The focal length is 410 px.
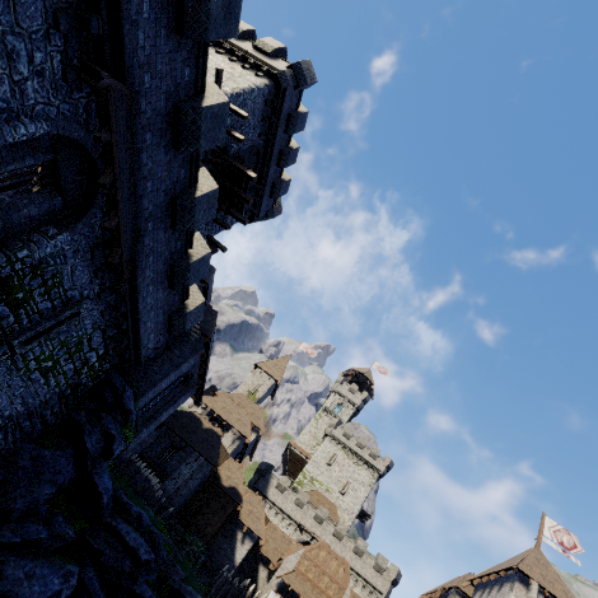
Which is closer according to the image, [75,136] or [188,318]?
[75,136]

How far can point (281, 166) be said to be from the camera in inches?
1184

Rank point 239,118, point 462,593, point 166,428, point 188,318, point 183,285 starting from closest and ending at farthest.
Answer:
point 183,285, point 188,318, point 239,118, point 166,428, point 462,593

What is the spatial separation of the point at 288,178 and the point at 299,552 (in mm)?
30455

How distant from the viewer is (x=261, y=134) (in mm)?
26920

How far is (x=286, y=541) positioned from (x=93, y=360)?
2995 cm

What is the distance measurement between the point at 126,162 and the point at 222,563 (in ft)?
104

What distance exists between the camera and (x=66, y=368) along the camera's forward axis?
15.2 meters

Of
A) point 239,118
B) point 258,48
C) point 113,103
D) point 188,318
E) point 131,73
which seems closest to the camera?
point 113,103

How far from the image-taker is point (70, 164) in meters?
11.2

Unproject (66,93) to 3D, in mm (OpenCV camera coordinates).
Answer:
(-5217, -4589, 9767)

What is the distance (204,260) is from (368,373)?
2551 inches

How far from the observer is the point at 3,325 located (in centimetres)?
1181

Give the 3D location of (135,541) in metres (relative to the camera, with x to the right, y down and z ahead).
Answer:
(-7.77, 11.59, 18.95)

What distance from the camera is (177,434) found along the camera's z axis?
3082cm

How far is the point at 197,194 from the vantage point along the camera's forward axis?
1434 cm

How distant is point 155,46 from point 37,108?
10.3 feet

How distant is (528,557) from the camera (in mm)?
32228

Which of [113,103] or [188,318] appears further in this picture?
[188,318]

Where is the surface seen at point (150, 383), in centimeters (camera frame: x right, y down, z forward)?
(-767, 446, 2120)

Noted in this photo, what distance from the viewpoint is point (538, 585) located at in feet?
97.4

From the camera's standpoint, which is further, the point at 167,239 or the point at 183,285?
the point at 183,285

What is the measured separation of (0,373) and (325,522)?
151ft
